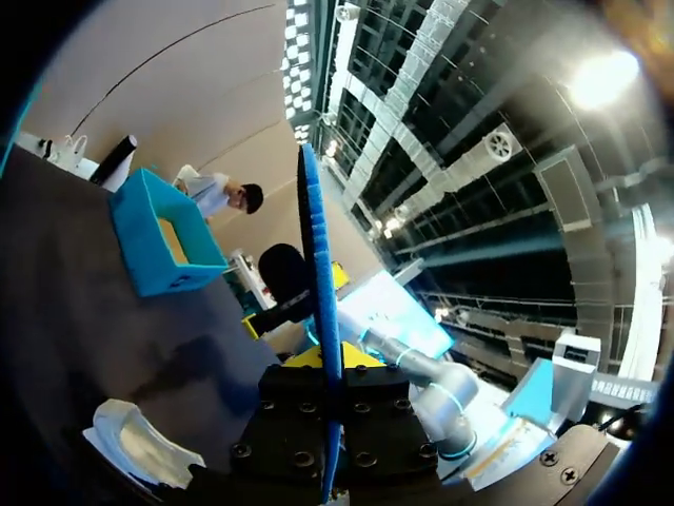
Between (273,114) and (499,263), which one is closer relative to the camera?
(273,114)

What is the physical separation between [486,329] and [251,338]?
258.48 inches

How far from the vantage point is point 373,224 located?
679.5 cm

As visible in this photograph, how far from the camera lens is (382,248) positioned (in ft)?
23.132

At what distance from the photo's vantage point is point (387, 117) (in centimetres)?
381.6

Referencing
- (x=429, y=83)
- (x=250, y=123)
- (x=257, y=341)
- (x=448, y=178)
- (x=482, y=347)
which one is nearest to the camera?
(x=257, y=341)

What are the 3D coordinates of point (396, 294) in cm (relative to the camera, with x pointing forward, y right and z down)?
(208.5, 59.5, 35.4)

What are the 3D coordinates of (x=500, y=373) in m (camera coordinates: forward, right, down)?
(4.758, 5.120, 3.571)

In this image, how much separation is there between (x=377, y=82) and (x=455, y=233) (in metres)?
3.943

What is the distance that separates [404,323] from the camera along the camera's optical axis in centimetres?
188.5

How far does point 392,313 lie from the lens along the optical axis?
197.7 centimetres

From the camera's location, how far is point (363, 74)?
3586 millimetres

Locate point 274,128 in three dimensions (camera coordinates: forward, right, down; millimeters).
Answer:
(2186, -698, -1494)

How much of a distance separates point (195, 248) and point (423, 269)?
649.6 cm

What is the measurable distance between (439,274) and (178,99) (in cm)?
682.0

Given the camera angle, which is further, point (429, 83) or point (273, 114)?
point (429, 83)

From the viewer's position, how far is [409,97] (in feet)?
9.981

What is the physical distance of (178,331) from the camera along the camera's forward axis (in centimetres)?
43.8

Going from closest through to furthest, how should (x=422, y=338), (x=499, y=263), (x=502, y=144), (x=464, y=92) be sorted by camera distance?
(x=422, y=338) < (x=502, y=144) < (x=464, y=92) < (x=499, y=263)

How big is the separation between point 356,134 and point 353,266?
4.317 metres

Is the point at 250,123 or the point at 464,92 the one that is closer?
the point at 250,123

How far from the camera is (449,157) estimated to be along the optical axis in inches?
147.15

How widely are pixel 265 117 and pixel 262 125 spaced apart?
0.400ft
